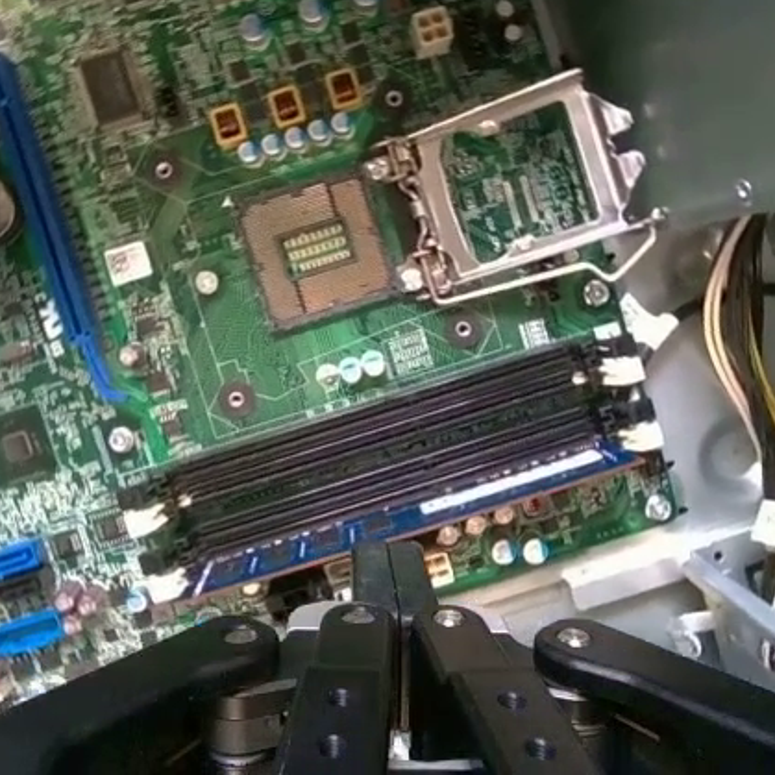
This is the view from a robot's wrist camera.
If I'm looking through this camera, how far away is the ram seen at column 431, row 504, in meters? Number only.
0.212
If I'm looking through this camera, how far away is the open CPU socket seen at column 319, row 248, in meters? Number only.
0.229
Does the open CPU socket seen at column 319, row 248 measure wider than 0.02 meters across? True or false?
True.
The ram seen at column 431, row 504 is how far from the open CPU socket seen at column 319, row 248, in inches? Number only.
3.3
